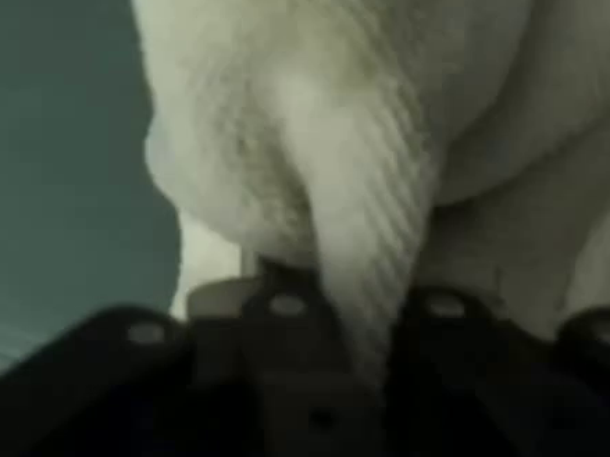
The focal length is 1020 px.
<question>Length of the straight line joining the spot at (6, 209) and the spot at (131, 128)?
A) 4.8 in B) 2.8 in C) 1.6 in D) 8.4 in</question>
<answer>C)</answer>
<question>Length of the straight line joining the spot at (74, 18) and the spot at (106, 221)?
A) 2.1 in B) 8.6 in C) 4.3 in</question>
<answer>A)</answer>
<question>Length of the straight line joining the spot at (468, 259) and the spot at (571, 136)?
A) 2.1 in B) 1.0 in</question>
<answer>B)</answer>
<question>18 in — is the spot at (106, 221) closer than that to the camera?
A) Yes B) No</question>
<answer>A)</answer>
<question>Depth comparison between the spot at (74, 18) and the spot at (97, 359): which is farther?
A) the spot at (97, 359) B) the spot at (74, 18)</question>
<answer>B)</answer>
<question>Has the spot at (131, 128) got more than 5 in of space between it and the camera?
A) Yes B) No</question>
<answer>A)</answer>
<question>The spot at (571, 136) or the spot at (6, 209), farther from camera?
A) the spot at (6, 209) B) the spot at (571, 136)</question>
<answer>A)</answer>
<question>What's the range from the camera to the spot at (468, 259)?
A) 13.7 in B) 6.6 in C) 9.5 in D) 19.7 in</question>
<answer>B)</answer>
